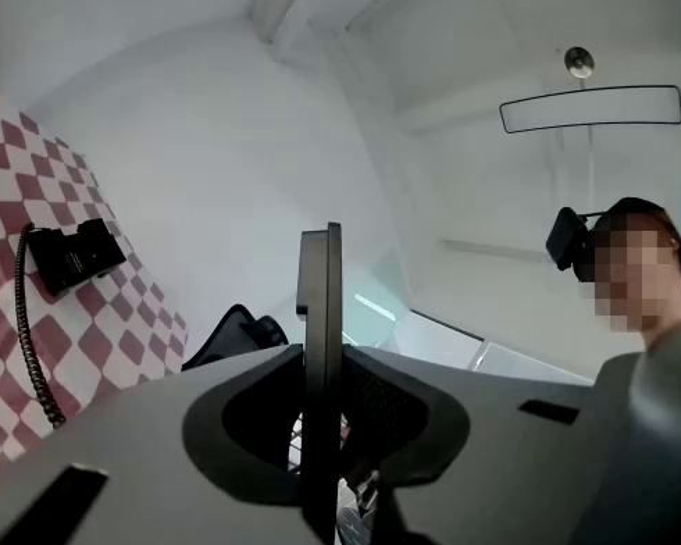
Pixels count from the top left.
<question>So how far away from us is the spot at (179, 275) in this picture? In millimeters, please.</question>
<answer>approx. 1103 millimeters</answer>
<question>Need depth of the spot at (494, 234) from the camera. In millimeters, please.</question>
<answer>approx. 2184 millimeters</answer>
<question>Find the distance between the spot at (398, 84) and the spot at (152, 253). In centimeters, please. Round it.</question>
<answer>approx. 277 centimeters</answer>
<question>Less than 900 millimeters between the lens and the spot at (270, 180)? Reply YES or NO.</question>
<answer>NO</answer>
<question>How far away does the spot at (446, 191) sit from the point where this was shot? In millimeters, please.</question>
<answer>approx. 2291 millimeters</answer>
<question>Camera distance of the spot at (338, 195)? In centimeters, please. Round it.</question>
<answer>approx. 163 centimeters</answer>
